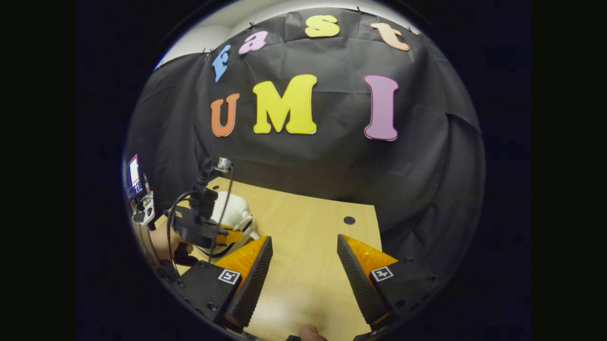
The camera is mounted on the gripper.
- I'd like the distance from the camera to the spot at pixel (185, 156).
A: 52 centimetres
B: 101 centimetres
C: 27 centimetres
- B
- Tell me how far it is between the spot at pixel (306, 260) and the spot at pixel (185, 156).
A: 16 centimetres
B: 63 centimetres
C: 126 centimetres
D: 31 centimetres
- C
- When you look at this picture and think about how far things are from the camera, which would you say is nearer, the spot at pixel (344, 230) or the spot at pixel (293, 156)?
A: the spot at pixel (344, 230)
B: the spot at pixel (293, 156)
- A
- Which sits further from the lens, the spot at pixel (253, 70) or the spot at pixel (306, 260)?
A: the spot at pixel (253, 70)
B: the spot at pixel (306, 260)
- A
- How much distance lies between the spot at pixel (253, 70) and the spot at pixel (344, 230), point to point?
A: 145 centimetres
B: 103 centimetres
- B
- What distance is the spot at pixel (191, 127) from the camera at?
A: 194 centimetres
B: 97 centimetres
- B
- How far back from the lens is the spot at pixel (170, 190)?
A: 170 centimetres
B: 48 centimetres
C: 90 centimetres
- C
